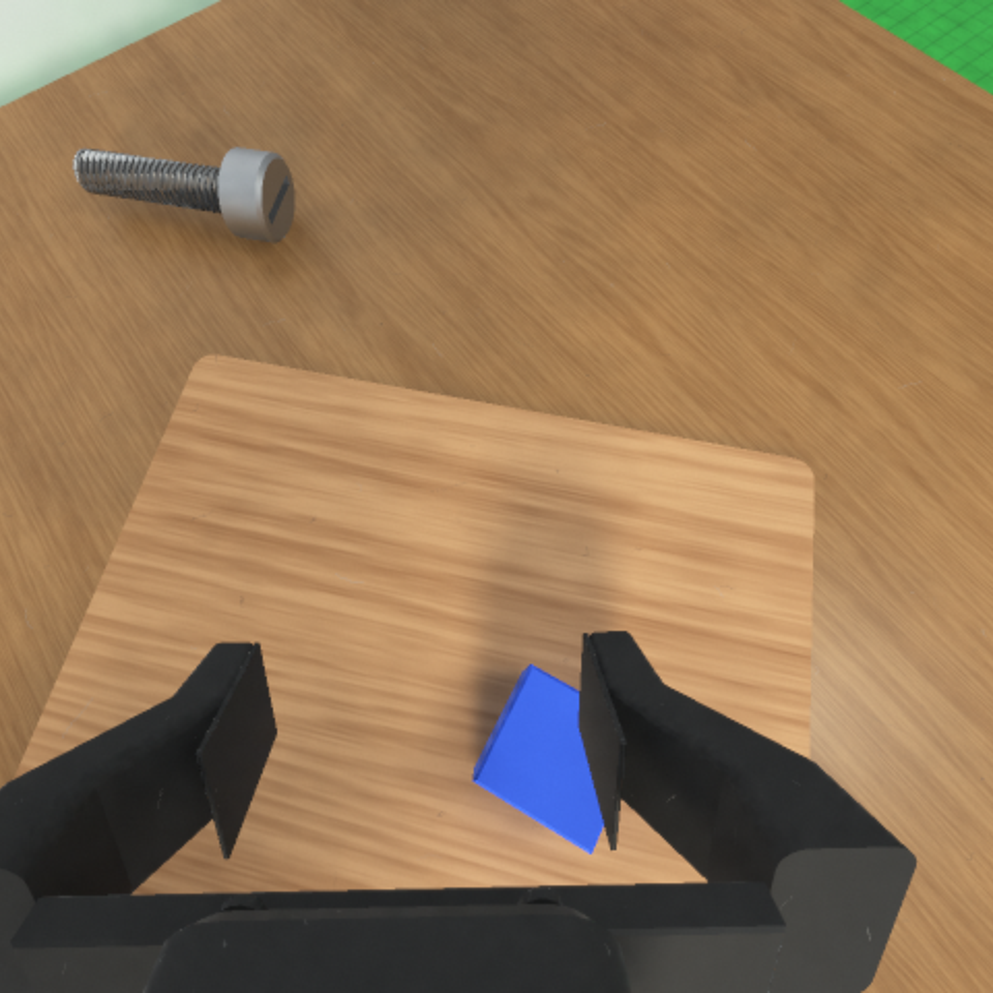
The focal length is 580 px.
Please state the horizontal and vertical adjustment that aligns the gripper's axis with the bolt. Give it in cm. -> 8.8 to the left, 11.3 up
How far does the block lie from the point of view of this shot in cm? Just the number. -> 16.7
State the lateral offset of the block with respect to the gripper tips. Give it in cm. -> 3.2 to the right
